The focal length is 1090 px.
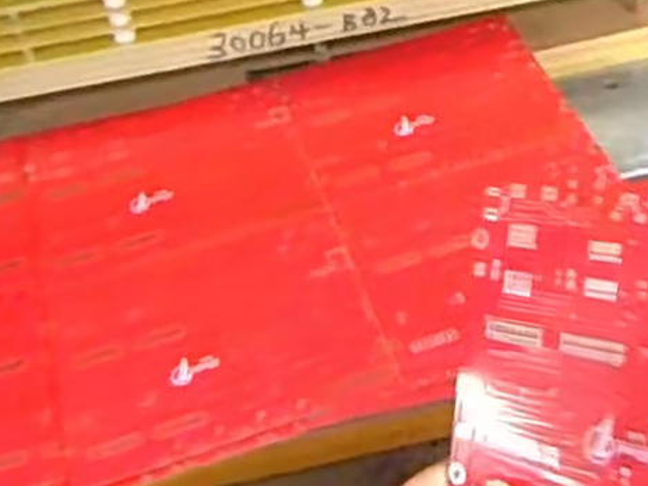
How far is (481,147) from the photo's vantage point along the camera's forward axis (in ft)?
1.687

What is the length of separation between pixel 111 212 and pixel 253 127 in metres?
0.081

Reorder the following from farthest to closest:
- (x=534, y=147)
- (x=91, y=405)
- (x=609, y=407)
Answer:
(x=534, y=147) > (x=91, y=405) > (x=609, y=407)

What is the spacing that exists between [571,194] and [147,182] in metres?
0.289

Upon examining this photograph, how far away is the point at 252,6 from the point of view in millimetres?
542

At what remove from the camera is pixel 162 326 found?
0.466 m

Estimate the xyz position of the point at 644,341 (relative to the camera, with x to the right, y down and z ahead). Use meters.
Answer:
(0.079, 0.024, 0.263)

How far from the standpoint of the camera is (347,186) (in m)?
0.508

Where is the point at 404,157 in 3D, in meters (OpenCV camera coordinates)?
(0.038, -0.041, 0.516)

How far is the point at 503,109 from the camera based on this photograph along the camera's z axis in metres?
0.531

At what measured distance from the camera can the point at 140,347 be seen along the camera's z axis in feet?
1.510

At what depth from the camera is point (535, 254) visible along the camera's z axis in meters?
0.291

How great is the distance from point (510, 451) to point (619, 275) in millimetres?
59

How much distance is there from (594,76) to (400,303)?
0.193 meters

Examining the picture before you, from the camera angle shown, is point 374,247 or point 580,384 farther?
point 374,247

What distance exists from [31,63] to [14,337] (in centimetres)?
14.5

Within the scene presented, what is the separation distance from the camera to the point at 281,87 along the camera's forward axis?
57.0 centimetres

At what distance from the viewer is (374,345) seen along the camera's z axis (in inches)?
17.60

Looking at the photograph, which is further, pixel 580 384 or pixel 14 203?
pixel 14 203

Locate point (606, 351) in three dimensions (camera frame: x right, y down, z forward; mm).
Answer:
(72, 27, 272)

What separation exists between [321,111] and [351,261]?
104mm

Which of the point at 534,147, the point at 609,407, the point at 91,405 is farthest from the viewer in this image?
the point at 534,147

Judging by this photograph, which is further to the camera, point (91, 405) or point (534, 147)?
point (534, 147)
